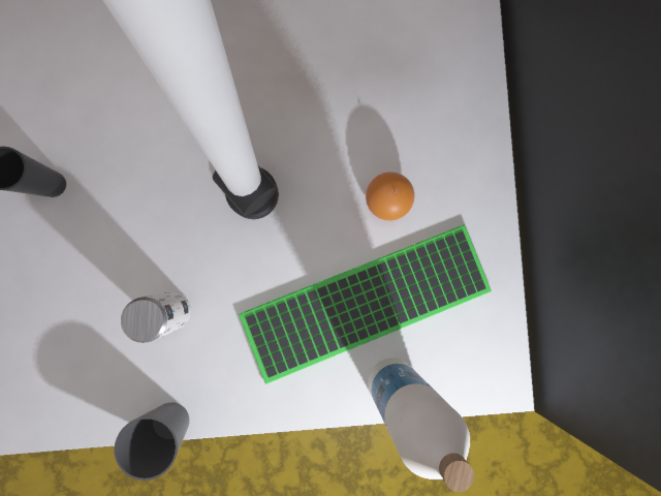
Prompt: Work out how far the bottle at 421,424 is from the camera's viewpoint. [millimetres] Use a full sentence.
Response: The distance from the camera to the bottle at 421,424 is 441 millimetres.

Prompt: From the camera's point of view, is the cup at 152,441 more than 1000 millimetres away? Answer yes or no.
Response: No

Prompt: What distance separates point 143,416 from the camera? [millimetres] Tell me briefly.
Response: The camera is separated from point 143,416 by 570 millimetres.

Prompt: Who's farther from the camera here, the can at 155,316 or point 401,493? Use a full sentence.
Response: In this photo, of the can at 155,316 and point 401,493, the more distant one is point 401,493.

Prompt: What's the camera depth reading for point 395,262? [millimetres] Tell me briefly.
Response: From the lens, point 395,262 is about 686 millimetres away.

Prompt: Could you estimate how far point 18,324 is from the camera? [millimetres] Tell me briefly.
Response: The camera is separated from point 18,324 by 663 millimetres.

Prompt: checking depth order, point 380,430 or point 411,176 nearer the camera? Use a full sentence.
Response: Of point 380,430 and point 411,176, the lower depth value goes to point 411,176.

